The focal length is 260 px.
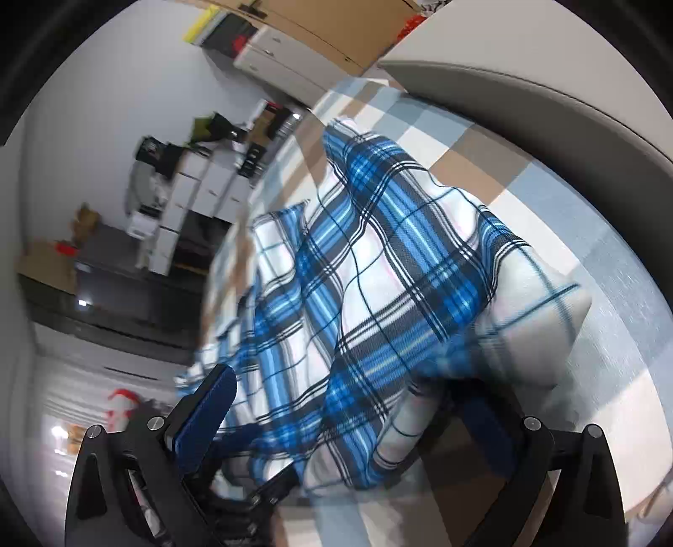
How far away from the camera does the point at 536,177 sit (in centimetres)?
10.9

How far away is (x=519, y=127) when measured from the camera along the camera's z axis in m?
0.109

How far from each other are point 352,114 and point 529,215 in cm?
29.7

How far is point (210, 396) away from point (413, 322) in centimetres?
9.7

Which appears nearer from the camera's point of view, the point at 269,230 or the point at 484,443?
the point at 484,443

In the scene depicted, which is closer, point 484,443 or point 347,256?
point 484,443

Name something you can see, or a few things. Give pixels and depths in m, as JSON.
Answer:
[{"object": "cloth", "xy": [378, 269], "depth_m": 0.140}]

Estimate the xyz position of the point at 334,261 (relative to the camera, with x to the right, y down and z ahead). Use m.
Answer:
(-0.006, -0.019, 0.168)

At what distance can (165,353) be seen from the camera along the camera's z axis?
202.4cm

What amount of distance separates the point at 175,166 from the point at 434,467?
164.1cm

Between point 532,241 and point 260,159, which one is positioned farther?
point 260,159

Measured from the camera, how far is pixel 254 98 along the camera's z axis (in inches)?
50.51

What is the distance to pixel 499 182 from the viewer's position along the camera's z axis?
0.423ft

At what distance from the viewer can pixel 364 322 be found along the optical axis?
0.454 ft

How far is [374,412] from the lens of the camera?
125 millimetres

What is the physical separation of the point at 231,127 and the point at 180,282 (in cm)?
112.3

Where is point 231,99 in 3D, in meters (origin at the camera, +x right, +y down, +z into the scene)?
(-0.722, -1.244, 1.228)

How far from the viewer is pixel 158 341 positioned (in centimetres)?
189.1
